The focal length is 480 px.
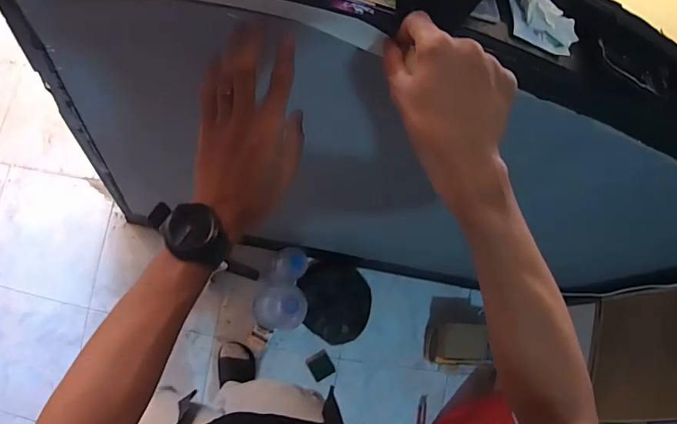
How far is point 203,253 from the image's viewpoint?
1.238ft

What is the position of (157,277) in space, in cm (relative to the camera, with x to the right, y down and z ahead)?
(-14.3, 5.2, 35.8)

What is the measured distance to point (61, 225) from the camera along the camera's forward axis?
4.294 ft

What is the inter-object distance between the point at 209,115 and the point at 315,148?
0.308 m

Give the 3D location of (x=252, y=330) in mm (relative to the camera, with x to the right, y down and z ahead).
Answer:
(-249, 352, 1370)

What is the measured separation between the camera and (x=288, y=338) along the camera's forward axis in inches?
54.95

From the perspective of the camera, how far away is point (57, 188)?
52.58 inches

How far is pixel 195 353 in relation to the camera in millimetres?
1306

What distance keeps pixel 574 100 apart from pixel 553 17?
0.348 feet

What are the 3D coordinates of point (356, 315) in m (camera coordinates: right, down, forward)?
(0.056, 0.307, 1.405)

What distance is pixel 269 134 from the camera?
0.401m

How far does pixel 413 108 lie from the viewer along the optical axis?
33.5 centimetres

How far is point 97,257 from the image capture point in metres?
1.323

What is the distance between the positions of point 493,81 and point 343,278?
114.9cm

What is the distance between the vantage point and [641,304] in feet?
3.671
